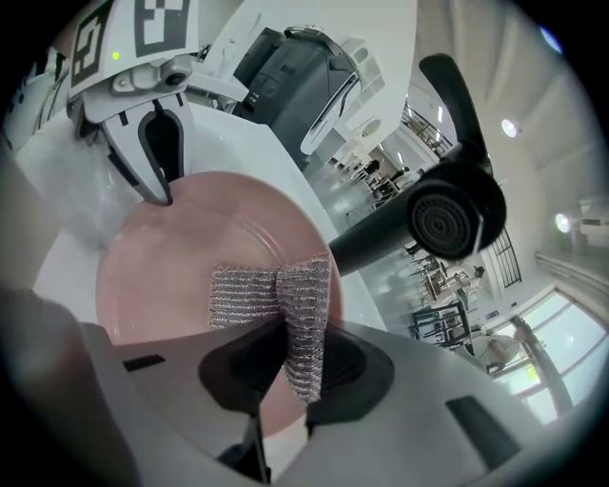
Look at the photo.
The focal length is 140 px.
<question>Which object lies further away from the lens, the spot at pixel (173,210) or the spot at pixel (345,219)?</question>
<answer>spot at pixel (345,219)</answer>
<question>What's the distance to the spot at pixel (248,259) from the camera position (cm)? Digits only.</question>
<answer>12.7</answer>
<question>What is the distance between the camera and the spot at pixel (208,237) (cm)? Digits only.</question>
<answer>13.1</answer>
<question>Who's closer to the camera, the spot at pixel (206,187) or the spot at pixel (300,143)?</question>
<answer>spot at pixel (206,187)</answer>
